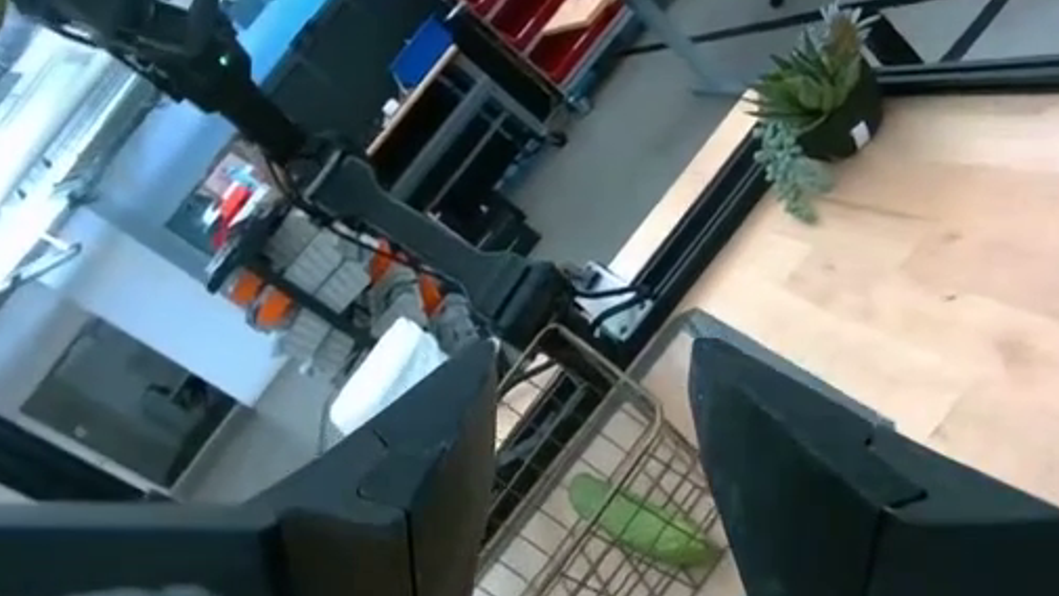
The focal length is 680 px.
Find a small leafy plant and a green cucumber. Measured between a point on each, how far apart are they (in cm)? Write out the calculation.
Small leafy plant: at (806, 87), depth ≈ 55.9 cm
Green cucumber: at (653, 529), depth ≈ 46.8 cm
Difference in the image plane ≈ 35.9 cm
Depth difference = 55.9 − 46.8 = 9.1 cm
Distance = √(difference in the image plane² + depth difference²) = √(35.9² + 9.1²) = 37.0 cm
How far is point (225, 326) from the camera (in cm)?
496.0
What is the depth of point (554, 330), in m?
0.647
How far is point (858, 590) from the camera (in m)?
0.061
